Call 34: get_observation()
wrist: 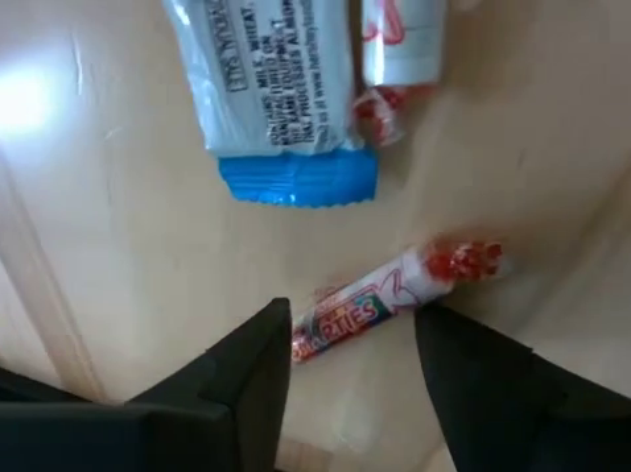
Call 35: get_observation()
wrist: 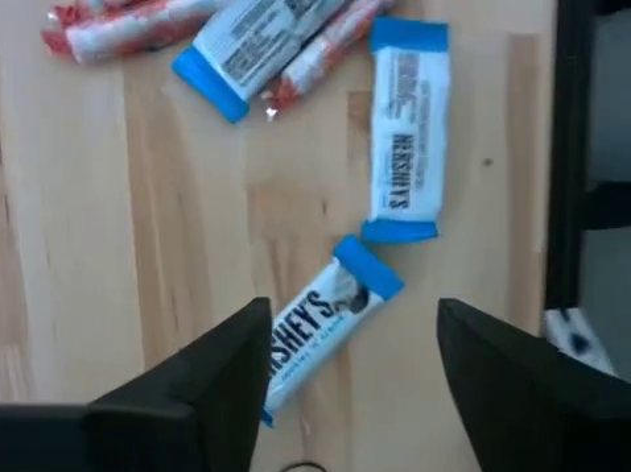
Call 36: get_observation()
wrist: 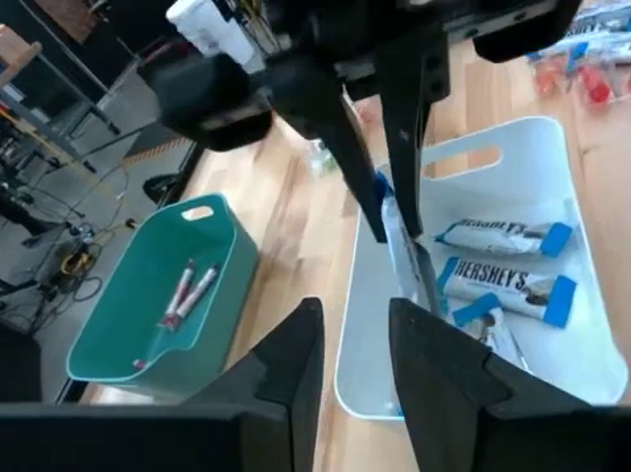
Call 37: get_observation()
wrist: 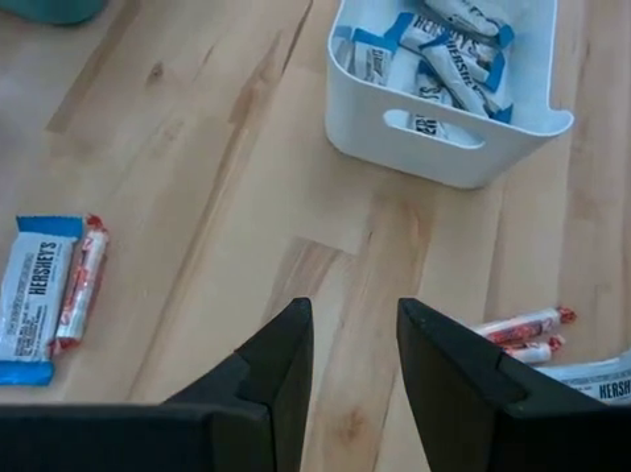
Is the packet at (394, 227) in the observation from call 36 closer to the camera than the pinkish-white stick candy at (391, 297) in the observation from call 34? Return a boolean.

False

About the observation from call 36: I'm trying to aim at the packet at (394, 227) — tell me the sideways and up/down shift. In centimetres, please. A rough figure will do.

Right by 2 cm, up by 0 cm.

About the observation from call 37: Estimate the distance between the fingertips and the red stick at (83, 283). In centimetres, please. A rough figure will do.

19 cm.

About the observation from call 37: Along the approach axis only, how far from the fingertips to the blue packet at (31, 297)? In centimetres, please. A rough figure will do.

11 cm.

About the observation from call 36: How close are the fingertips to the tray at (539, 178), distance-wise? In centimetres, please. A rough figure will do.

25 cm.

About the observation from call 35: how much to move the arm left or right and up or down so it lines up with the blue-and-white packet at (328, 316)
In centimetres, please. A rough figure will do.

Left by 1 cm, down by 4 cm.

